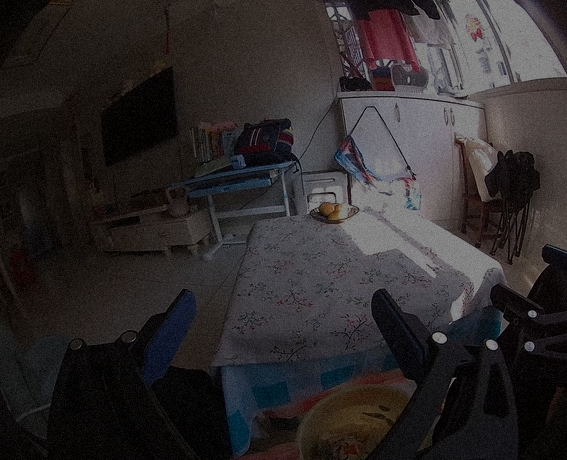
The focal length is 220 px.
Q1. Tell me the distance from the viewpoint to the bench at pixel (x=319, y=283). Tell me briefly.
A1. Depth: 0.35m.

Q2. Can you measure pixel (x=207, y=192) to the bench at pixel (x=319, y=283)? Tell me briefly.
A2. Roughly 1.14m.

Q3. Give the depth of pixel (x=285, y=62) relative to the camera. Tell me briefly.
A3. It's about 1.32m away.

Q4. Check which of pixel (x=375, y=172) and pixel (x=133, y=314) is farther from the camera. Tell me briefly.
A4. It's pixel (x=375, y=172).

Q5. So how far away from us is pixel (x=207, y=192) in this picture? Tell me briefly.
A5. Its depth is about 1.31m.

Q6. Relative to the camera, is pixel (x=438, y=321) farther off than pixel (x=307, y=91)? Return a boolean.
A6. false

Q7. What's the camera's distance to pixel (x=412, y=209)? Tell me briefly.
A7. Depth: 1.29m.

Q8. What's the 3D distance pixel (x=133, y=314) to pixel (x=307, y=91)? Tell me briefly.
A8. They're about 1.88m apart.

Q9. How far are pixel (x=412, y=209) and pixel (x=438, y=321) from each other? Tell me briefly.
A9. Roughly 1.27m in a straight line.

